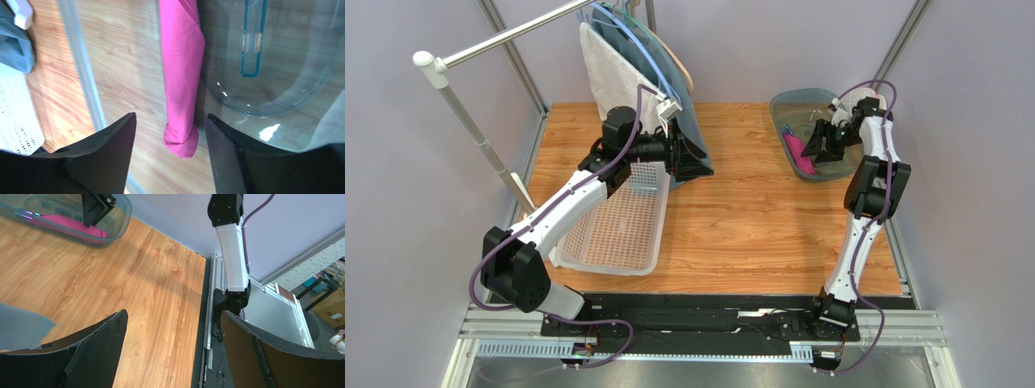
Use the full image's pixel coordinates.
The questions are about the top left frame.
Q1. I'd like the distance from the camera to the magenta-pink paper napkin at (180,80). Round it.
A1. ~14 cm

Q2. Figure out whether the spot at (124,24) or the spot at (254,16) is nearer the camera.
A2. The spot at (254,16)

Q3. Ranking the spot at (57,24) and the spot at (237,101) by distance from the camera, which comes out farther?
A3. The spot at (57,24)

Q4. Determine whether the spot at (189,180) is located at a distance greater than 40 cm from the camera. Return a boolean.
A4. False

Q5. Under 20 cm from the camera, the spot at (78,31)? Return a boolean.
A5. False

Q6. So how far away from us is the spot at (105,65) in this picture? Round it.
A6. ~25 cm

